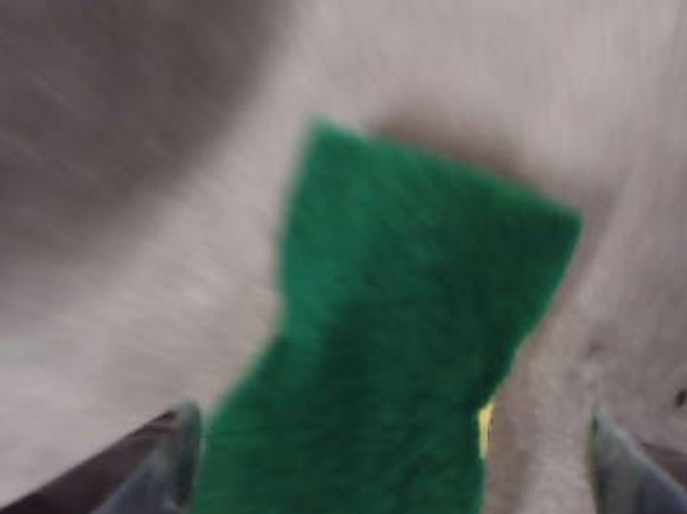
If I want the jaws centered on the sponge at (340, 481) vertically in the wrist view, how far up or down do I go? No need to be exact.
Answer:
32 mm down
On which side, left or right, of the fingers is the sponge at (340, 481)?
Answer:
left
44 mm forward along the gripper axis — would that still leave it short of the sponge at (340, 481)?
Answer:
no
